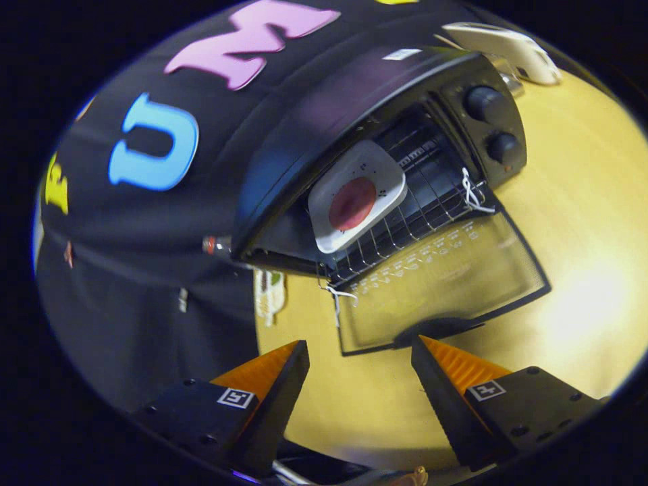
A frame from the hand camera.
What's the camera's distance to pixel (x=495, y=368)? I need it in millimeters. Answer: 67 mm
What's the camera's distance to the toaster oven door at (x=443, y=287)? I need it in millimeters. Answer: 228 mm
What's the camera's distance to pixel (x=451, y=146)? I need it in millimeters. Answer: 155 mm
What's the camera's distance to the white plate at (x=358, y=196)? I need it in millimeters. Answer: 273 mm
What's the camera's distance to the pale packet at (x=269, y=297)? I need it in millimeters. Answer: 506 mm
